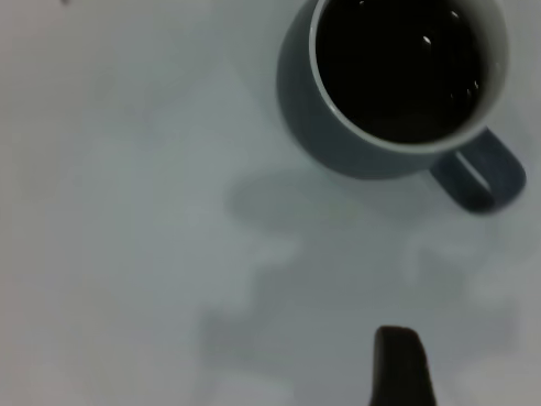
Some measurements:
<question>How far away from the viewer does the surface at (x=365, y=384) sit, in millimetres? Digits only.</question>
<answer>342</answer>
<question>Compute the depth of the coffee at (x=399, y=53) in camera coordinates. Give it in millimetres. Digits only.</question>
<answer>331</answer>
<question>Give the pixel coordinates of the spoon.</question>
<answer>No spoon visible</answer>
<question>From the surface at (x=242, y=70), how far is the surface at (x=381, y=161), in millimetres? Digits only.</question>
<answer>99</answer>
